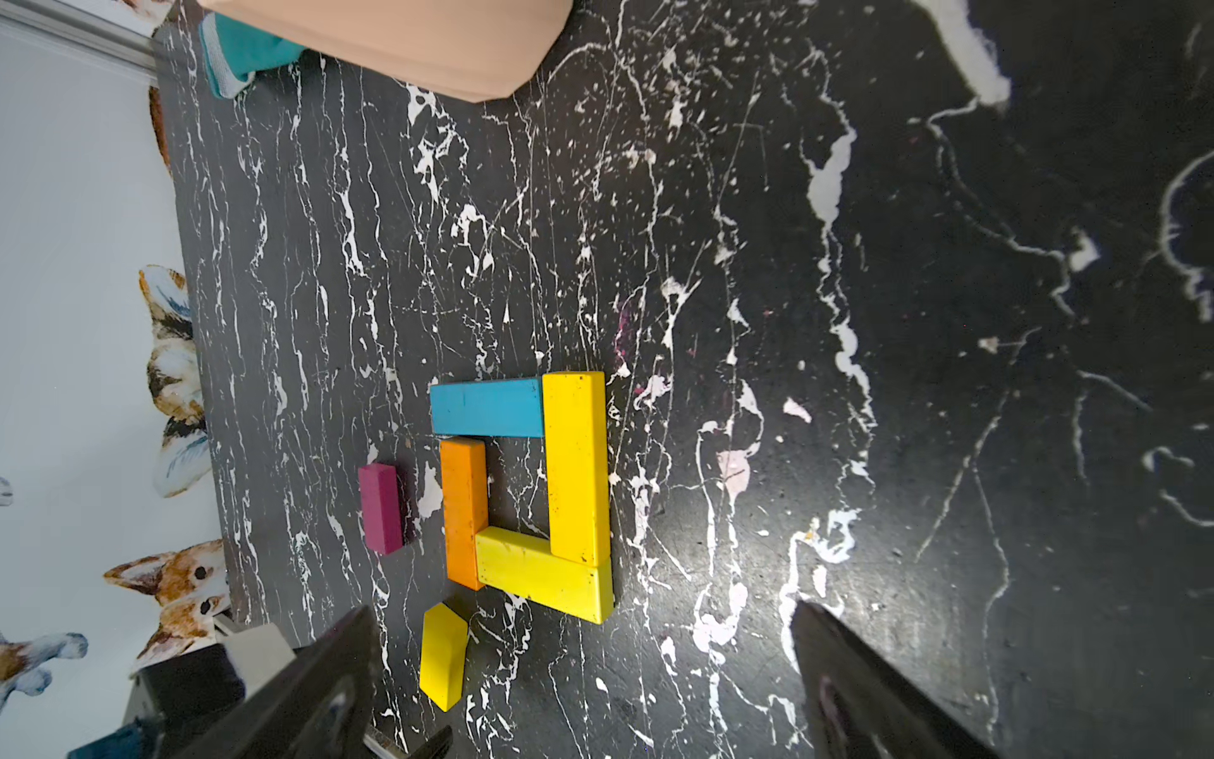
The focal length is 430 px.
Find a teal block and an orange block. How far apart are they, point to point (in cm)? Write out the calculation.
Teal block: at (482, 409), depth ≈ 24.6 cm
Orange block: at (465, 486), depth ≈ 26.1 cm
Difference in the image plane ≈ 4.7 cm
Depth difference = 26.1 - 24.6 = 1.5 cm
Distance = √(difference in the image plane² + depth difference²) = √(4.7² + 1.5²) = 4.9 cm
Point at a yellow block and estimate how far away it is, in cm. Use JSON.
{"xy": [520, 567], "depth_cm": 24.1}
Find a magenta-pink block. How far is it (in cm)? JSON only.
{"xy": [377, 475], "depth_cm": 31.6}
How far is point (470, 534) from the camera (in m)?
0.263
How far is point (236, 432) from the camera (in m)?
0.507
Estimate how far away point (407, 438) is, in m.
0.315
